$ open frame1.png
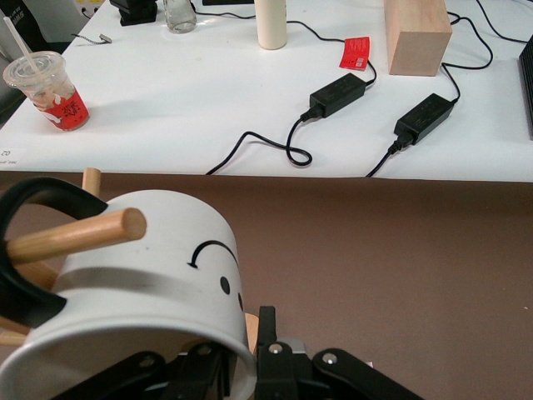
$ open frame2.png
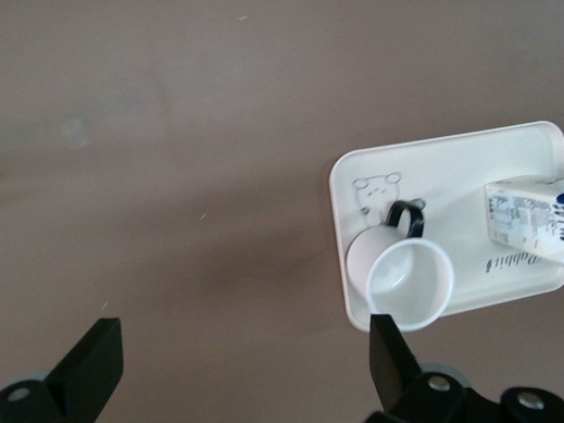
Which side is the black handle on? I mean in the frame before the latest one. left
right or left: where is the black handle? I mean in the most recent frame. right
